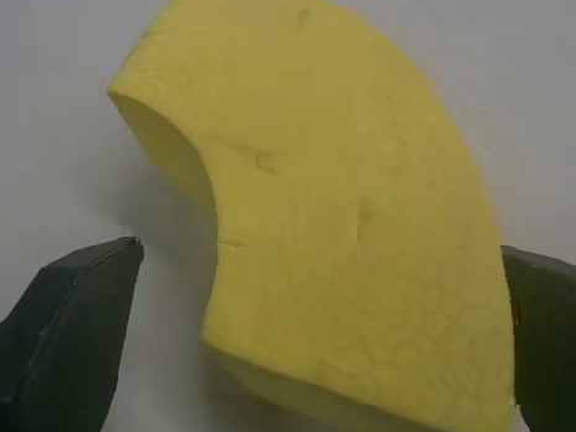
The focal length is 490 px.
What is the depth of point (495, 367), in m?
0.069
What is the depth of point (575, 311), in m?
0.069
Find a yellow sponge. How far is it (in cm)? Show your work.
Pixel: (353, 252)
Edge pixels: (218, 263), (476, 164)
Size in pixels = √((476 - 218)² + (263 - 164)²) = 276 px
Actual size ≈ 4.5 cm
Distance = focal length · actual size / size in pixels = 490 · 4.5 / 276 = 8.0 cm
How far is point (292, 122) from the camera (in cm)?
8.6
